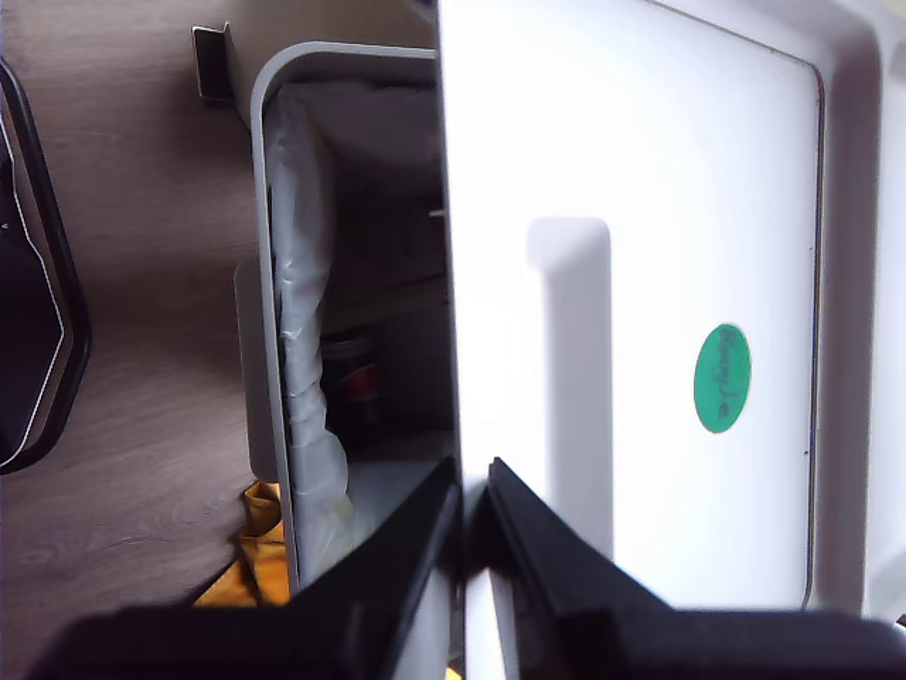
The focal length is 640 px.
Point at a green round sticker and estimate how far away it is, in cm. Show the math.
Position in the image: (719, 378)
Endpoints: (714, 433), (730, 325)
Apparent size = √((730 - 714)² + (433 - 325)²) = 109 px
Actual size ≈ 3.6 cm
Depth = focal length × actual size / apparent size = 640 × 3.6 / 109 = 21.1 cm
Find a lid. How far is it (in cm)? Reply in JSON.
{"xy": [637, 284], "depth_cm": 18.1}
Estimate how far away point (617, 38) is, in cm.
16.7
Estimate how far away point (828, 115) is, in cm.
24.0
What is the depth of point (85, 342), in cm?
78.9
